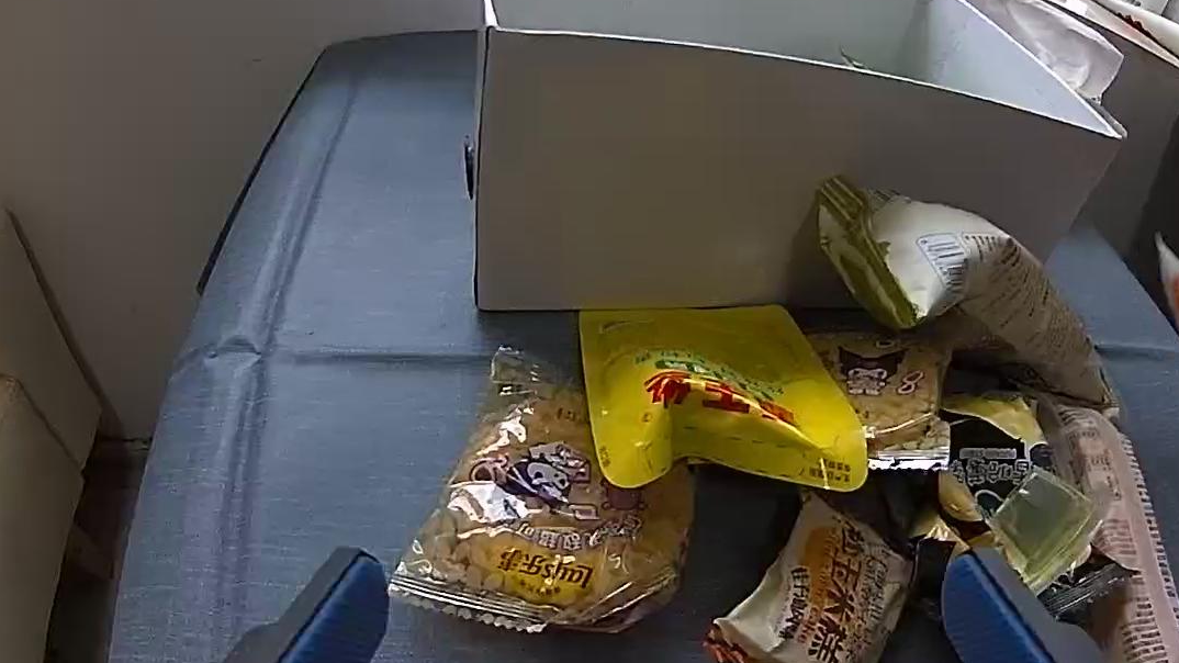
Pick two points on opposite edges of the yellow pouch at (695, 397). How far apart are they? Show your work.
Real size ≈ 8.1 cm
Edge pixels: (587, 397), (845, 397)
Apparent size = 845 - 587 = 258 px
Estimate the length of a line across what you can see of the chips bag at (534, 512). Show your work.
Real size ≈ 7.5 cm
Edge pixels: (452, 474), (678, 580)
Apparent size = √((678 - 452)² + (580 - 474)²) = 250 px
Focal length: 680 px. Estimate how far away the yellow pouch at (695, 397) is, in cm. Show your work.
Depth = focal length × real size / apparent size = 680 × 8.1 / 258 = 21.3 cm
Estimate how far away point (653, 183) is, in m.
0.233
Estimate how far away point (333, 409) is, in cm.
22.0
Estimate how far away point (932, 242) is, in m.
0.221
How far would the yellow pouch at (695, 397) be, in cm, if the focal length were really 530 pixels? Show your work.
Depth = focal length × real size / apparent size = 530 × 8.1 / 258 = 16.6 cm
